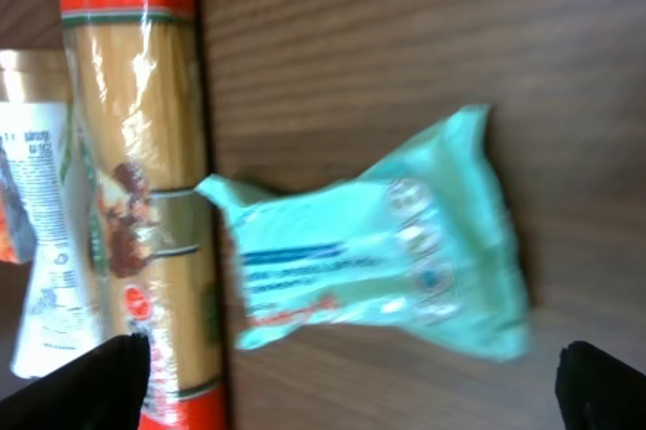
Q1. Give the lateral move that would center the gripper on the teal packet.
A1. right by 0.8 cm

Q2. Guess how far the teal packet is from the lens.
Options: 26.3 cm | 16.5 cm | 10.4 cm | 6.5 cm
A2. 16.5 cm

